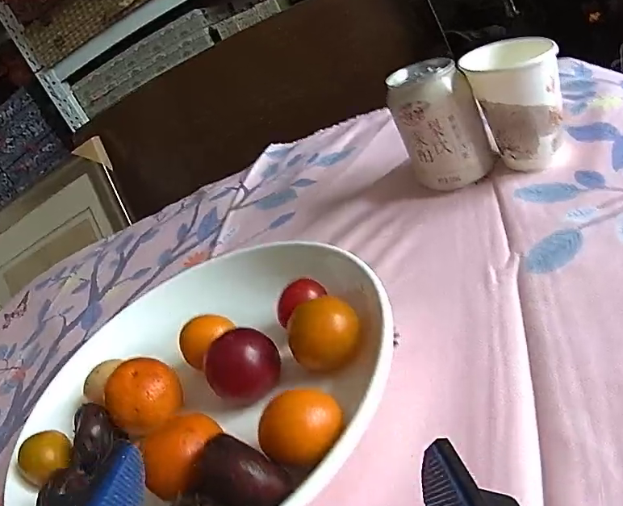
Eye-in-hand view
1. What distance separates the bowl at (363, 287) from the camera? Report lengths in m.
Depth: 0.263 metres.
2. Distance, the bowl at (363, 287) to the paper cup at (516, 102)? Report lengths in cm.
That's roughly 17.0 centimetres.
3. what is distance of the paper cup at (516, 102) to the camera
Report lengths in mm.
Close to 306 millimetres.
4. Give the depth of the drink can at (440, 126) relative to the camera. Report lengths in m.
The depth is 0.337 metres.
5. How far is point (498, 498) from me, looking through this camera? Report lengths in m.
Its depth is about 0.085 metres.
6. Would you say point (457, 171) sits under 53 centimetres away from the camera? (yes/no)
Yes
